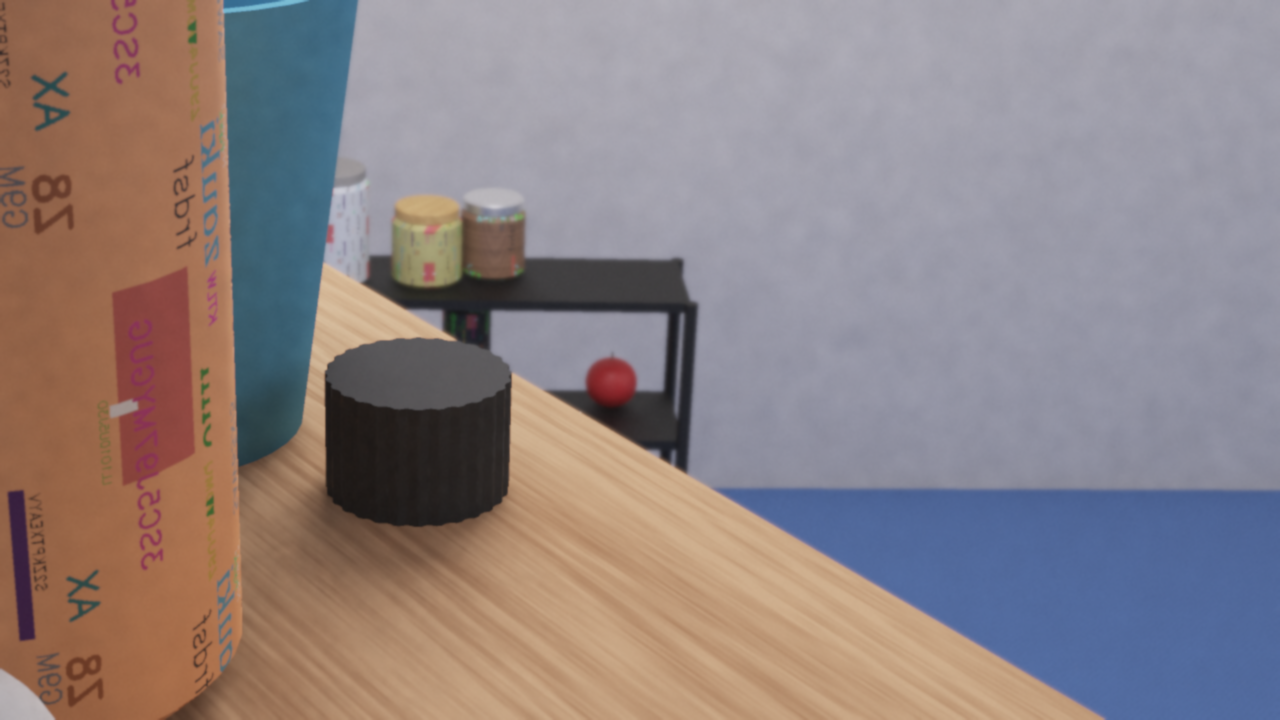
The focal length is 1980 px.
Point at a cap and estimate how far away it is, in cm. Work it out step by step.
Location: (417, 431)
Edges: (325, 432), (510, 432)
Span in the image = 510 − 325 = 185 px
True span ≈ 3.6 cm
Distance = focal length × true span / span in the image = 1980 × 3.6 / 185 = 38.5 cm
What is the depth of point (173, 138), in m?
0.281
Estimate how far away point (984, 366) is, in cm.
358.2
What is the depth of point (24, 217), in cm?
26.7
